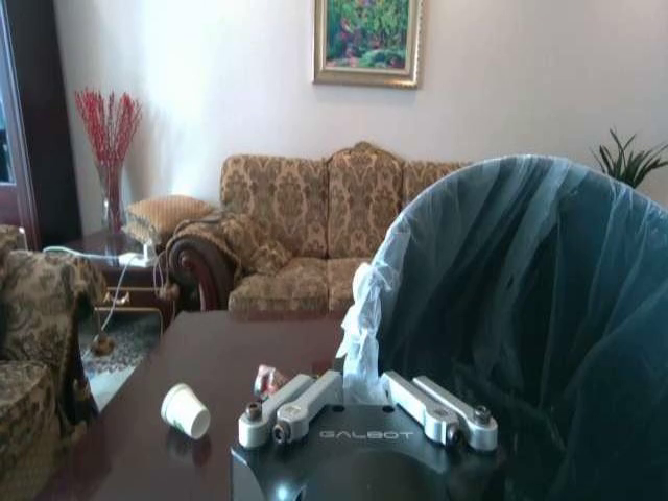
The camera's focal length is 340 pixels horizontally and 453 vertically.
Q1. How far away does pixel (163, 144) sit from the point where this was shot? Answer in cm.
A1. 253

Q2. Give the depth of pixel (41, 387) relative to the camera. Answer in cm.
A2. 112

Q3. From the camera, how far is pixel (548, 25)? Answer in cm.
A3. 256

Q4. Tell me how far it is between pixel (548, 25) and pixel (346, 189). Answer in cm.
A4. 183

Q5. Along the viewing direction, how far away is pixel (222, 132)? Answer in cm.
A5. 255

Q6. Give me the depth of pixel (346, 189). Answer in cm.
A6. 238

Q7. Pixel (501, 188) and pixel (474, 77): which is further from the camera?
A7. pixel (474, 77)

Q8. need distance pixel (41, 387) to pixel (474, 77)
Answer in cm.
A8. 285

